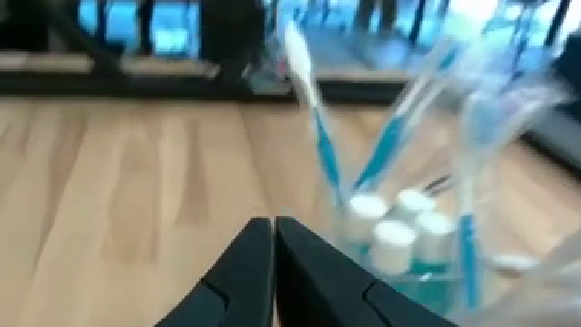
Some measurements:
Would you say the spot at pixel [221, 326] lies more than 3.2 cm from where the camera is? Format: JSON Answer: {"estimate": true}
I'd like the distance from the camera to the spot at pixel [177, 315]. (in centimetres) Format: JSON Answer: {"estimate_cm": 6.4}
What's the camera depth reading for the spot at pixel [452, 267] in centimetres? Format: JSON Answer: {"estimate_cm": 27.6}
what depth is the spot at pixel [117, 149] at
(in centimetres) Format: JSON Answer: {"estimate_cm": 51.3}
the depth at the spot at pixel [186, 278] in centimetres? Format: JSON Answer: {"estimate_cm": 35.6}
